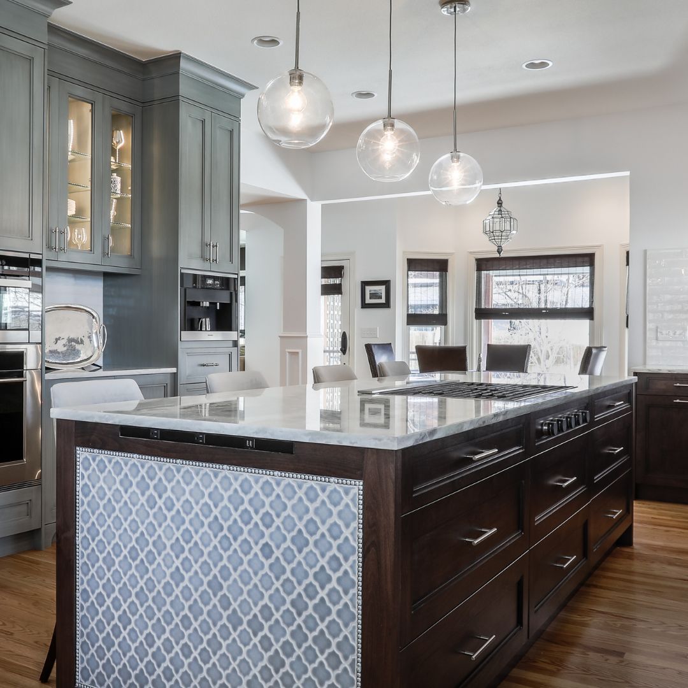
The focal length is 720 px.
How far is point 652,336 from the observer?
210 inches

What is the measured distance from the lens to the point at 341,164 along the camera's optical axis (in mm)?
6566

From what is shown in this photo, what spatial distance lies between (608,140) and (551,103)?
0.58 m

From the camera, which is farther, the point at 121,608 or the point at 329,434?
the point at 121,608

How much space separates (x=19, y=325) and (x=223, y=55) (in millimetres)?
2109

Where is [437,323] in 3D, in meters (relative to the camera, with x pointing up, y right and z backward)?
(0.25, 1.14, -8.72)

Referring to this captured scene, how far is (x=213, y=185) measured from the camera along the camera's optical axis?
15.8 ft

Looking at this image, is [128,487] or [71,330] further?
[71,330]

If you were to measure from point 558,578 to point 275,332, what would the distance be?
22.4ft

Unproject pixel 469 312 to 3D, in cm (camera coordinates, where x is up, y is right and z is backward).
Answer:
(38, 153, -875)

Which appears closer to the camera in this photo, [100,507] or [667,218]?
[100,507]

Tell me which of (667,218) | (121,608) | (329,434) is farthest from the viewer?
(667,218)

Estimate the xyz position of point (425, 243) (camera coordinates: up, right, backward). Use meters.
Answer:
(1.21, 0.98, -8.64)

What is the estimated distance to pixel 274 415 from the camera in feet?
6.40

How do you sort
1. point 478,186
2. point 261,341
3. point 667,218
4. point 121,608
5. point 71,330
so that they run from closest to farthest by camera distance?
point 121,608
point 478,186
point 71,330
point 667,218
point 261,341

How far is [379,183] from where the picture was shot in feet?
20.9

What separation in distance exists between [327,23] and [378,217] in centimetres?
456

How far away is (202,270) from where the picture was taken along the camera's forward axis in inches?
186

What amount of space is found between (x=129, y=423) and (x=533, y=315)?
7.13 metres

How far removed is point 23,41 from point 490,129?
3.66 metres

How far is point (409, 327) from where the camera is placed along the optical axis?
28.4 feet

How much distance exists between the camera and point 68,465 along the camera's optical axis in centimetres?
209

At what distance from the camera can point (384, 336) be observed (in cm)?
851
